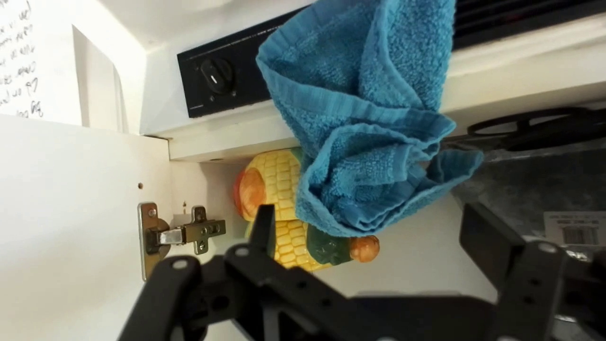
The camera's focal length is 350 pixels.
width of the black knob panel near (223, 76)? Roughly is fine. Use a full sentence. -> For the black knob panel near (223, 76), the width is 0.02 m.
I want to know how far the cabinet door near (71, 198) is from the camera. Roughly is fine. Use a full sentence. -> The distance from the camera to the cabinet door near (71, 198) is 0.24 m.
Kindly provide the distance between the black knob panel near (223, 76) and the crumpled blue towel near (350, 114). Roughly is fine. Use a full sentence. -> In the real scene, the black knob panel near (223, 76) and the crumpled blue towel near (350, 114) are separated by 0.11 m, point to point.
